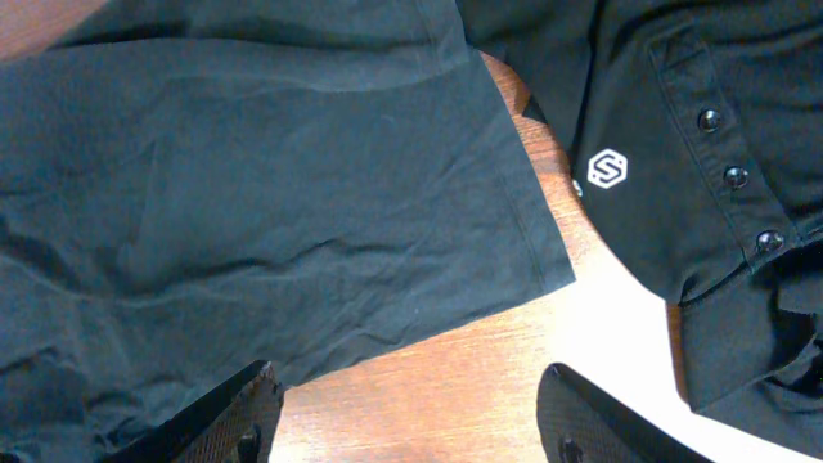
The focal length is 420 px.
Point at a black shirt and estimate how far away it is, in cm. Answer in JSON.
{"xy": [675, 84], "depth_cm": 23.3}
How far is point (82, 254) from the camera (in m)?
0.377
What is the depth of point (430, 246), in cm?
30.9
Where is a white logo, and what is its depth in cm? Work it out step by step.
Pixel: (610, 162)
Endpoints: (607, 149), (607, 188)
Size in the image = 188 - 149 = 39 px
Physical size ≈ 2.4 cm
Distance from the camera = focal length * physical size / size in the image = 420 * 2.4 / 39 = 25.8 cm
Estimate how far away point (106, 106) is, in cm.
34.8
